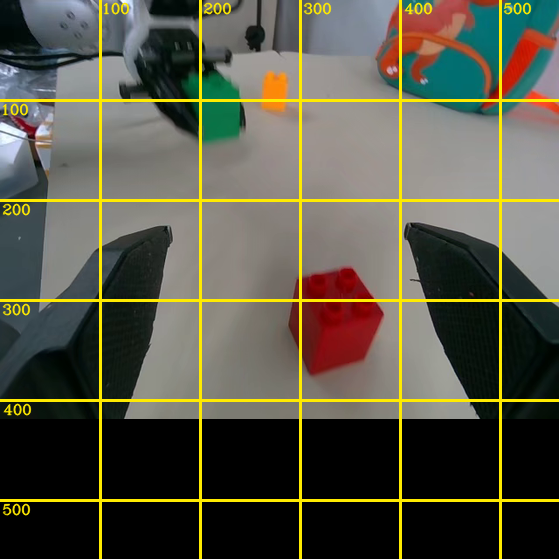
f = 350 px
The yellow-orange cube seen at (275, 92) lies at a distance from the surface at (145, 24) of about 19.6 cm.
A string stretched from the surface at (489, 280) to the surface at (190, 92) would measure 23.5 cm.
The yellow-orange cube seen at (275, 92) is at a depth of 44.2 cm.
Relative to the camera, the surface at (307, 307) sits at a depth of 16.0 cm.
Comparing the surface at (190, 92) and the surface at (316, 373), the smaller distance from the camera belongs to the surface at (316, 373).
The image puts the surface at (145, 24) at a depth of 27.7 cm.
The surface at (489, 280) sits 6.7 cm from the camera.
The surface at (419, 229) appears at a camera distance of 9.9 cm.
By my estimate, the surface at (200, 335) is 17.6 cm from the camera.
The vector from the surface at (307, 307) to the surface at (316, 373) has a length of 3.3 cm.
